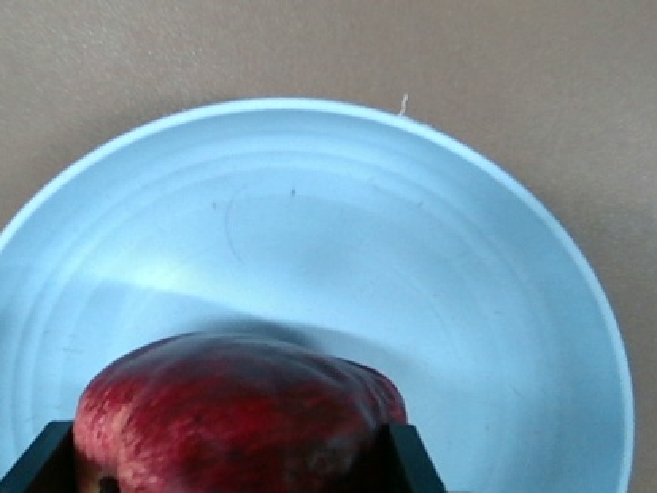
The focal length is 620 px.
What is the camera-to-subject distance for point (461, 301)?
0.190m

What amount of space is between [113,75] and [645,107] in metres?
0.161

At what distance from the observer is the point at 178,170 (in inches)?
6.77

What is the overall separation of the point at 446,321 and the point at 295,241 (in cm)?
5.2

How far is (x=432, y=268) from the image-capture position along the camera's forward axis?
0.188 metres

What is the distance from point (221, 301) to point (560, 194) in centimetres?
11.0

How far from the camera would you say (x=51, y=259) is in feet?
0.558

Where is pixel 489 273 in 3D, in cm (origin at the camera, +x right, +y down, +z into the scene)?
(4.7, 0.8, 18.6)

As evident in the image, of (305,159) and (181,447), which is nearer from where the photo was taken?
(181,447)

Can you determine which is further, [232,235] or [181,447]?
[232,235]

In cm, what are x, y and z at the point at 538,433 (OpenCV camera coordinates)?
(6.4, 5.7, 19.6)

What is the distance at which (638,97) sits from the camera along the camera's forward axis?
0.636 feet

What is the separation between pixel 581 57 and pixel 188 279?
13.6cm

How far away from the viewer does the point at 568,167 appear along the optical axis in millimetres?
196

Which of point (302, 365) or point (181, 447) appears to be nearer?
point (181, 447)

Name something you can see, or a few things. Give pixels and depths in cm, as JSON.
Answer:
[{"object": "blue plate", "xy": [392, 246], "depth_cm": 18.7}, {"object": "apple", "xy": [234, 460], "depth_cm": 11.5}]

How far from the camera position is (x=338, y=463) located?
0.126m

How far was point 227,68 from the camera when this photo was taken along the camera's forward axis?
0.181 m
